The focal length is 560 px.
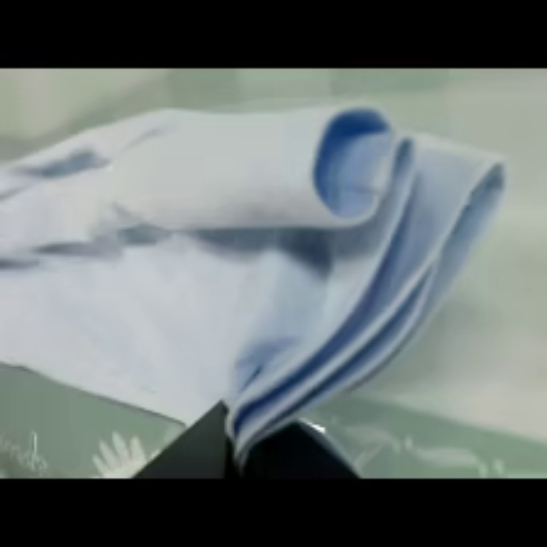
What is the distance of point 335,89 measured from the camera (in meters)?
0.204

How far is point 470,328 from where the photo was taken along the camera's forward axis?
202mm

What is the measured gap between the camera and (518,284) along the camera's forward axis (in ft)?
0.605

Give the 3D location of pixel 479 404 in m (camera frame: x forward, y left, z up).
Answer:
(0.211, -0.091, -0.038)

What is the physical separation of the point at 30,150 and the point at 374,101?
214 mm

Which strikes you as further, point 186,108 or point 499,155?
point 186,108

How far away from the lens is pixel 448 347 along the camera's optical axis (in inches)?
8.28

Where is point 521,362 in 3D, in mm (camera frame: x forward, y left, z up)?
(194, -98, -20)

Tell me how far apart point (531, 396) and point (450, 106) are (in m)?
0.104

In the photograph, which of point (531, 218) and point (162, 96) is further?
point (162, 96)

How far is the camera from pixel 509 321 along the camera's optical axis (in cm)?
19.1

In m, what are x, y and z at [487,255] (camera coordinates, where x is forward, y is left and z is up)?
(0.188, -0.084, 0.016)

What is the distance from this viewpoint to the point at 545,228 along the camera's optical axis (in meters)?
0.173

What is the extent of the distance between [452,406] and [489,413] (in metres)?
0.013

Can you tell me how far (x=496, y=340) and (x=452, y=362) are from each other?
0.020 meters

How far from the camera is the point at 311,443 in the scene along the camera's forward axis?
0.499ft

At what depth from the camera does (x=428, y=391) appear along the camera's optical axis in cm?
22.1

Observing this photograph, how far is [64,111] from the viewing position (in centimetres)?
29.6

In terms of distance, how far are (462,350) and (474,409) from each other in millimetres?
24
